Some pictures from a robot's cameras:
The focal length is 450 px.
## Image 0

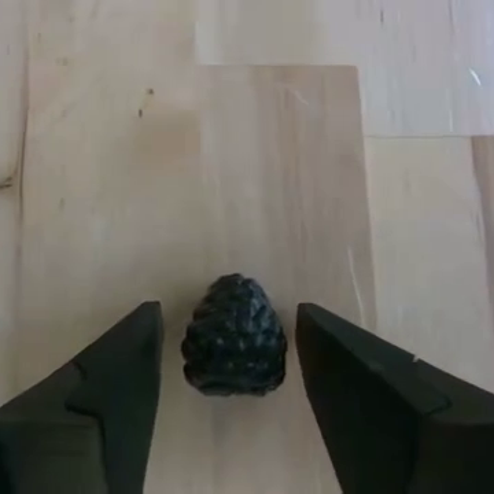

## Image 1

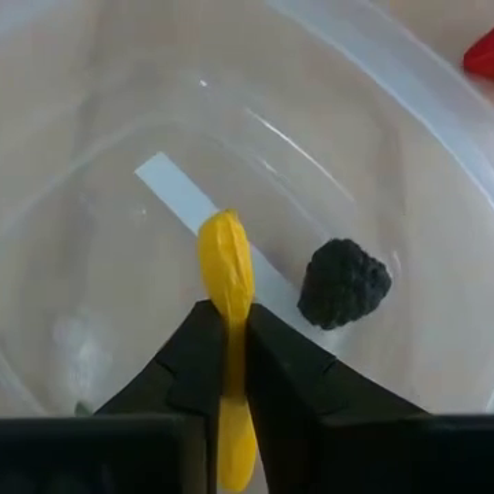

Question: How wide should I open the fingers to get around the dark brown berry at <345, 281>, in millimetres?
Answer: 23 mm.

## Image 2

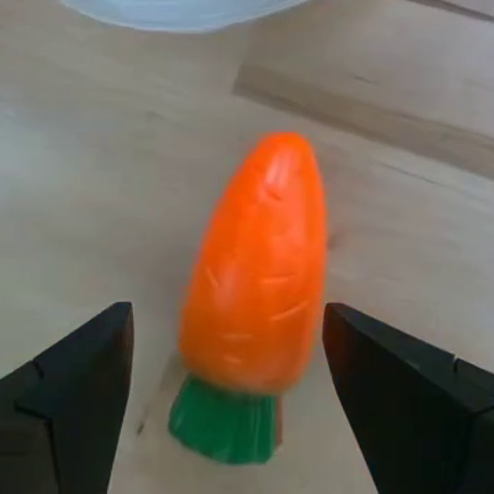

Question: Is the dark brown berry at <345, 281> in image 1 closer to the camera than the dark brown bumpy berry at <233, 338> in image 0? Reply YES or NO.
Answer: NO.

